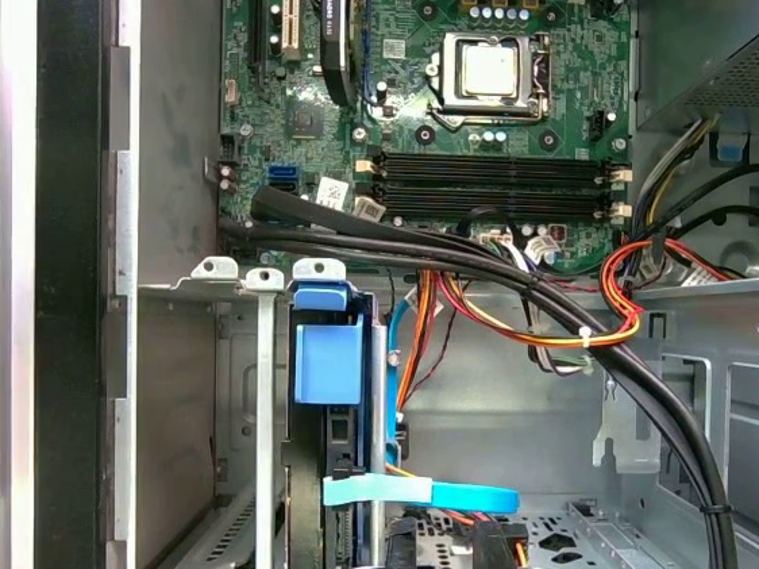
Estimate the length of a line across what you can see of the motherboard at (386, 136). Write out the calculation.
Actual size ≈ 24.2 cm
Endpoints: (222, 136), (627, 136)
Apparent size = 627 - 222 = 405 px
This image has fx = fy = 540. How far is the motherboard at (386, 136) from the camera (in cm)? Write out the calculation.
Distance from the camera = focal length * actual size / apparent size = 540 * 24.2 / 405 = 32.3 cm
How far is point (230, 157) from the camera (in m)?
0.307
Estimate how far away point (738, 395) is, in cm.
22.1
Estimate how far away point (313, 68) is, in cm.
31.2
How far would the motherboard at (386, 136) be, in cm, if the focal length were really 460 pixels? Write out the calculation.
Distance from the camera = focal length * actual size / apparent size = 460 * 24.2 / 405 = 27.5 cm
